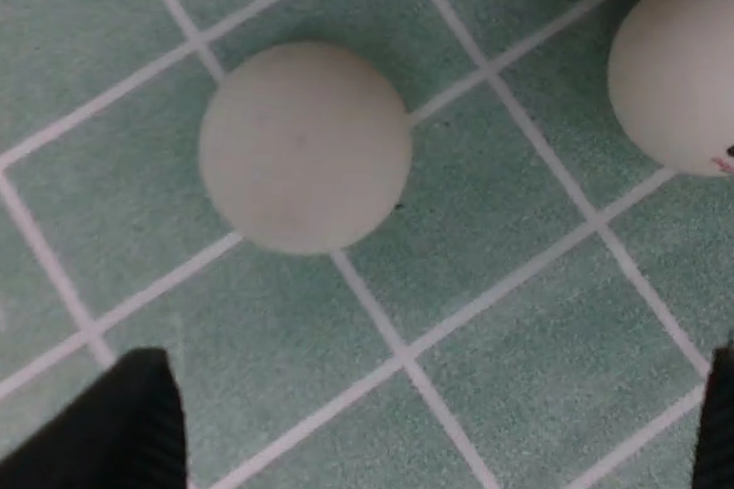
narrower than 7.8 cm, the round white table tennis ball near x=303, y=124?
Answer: Yes
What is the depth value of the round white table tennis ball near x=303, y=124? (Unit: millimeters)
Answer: 197
